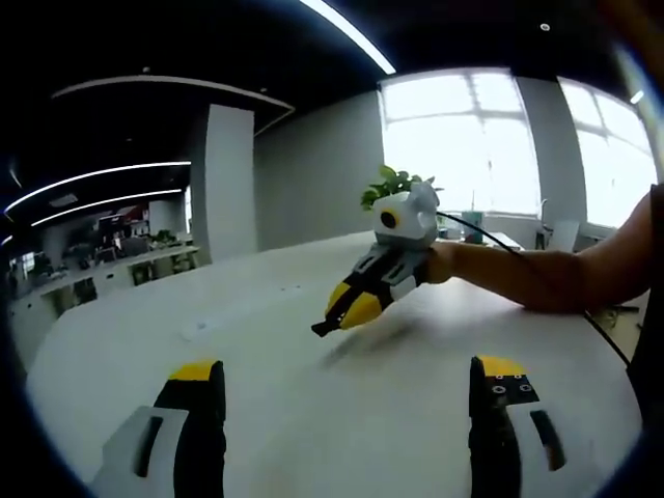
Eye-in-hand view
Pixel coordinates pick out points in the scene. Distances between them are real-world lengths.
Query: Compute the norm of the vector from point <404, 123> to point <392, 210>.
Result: About 249 cm
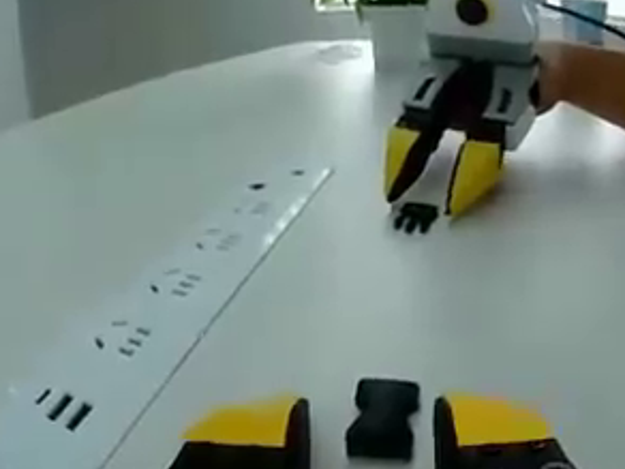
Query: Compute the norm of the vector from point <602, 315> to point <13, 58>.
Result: About 267 cm
